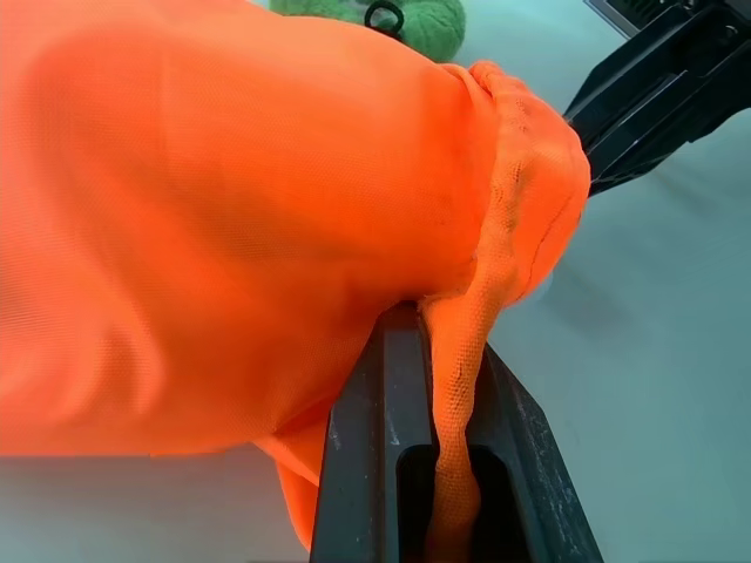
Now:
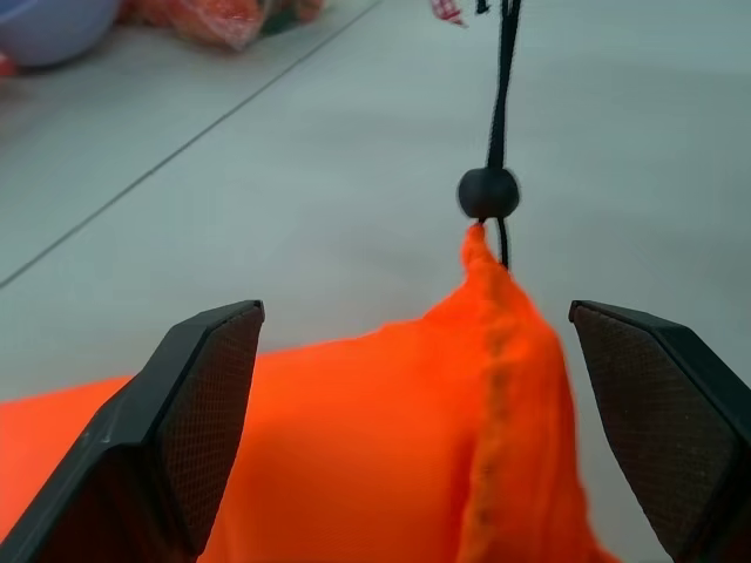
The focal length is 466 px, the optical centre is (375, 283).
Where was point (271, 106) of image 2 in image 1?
out of view
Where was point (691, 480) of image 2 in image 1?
on the gripper
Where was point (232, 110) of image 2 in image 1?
out of view
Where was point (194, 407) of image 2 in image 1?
on the gripper
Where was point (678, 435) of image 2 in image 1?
on the gripper
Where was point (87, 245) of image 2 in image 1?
out of view
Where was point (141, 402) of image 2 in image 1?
on the gripper
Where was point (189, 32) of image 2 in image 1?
out of view
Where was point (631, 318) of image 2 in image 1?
on the gripper
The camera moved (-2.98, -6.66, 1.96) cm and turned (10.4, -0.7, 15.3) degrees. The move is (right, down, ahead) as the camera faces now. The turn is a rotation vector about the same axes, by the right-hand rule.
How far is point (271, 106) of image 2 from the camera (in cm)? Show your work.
Match in image 1: out of view, so can't triangulate
Depth by eye ≈ 29.1 cm
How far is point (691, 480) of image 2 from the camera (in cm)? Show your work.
Match in image 1: it moves with the camera, so can't triangulate
Depth by eye ≈ 6.5 cm
